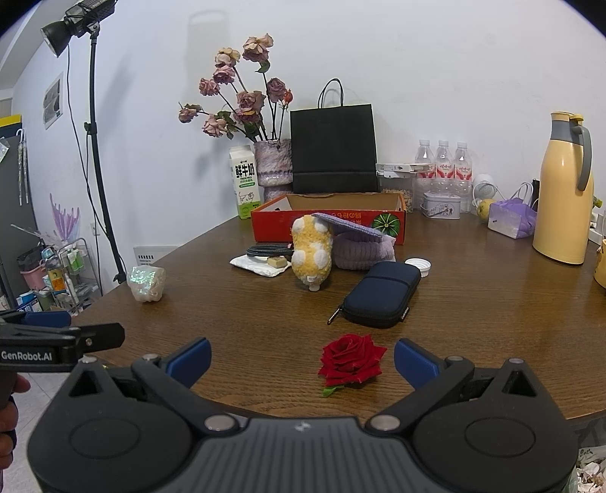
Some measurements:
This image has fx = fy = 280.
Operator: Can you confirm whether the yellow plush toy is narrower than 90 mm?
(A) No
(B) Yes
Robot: (B)
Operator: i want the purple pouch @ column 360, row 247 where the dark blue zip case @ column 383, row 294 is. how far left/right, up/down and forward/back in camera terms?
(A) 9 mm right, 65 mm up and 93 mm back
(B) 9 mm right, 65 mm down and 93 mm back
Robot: (B)
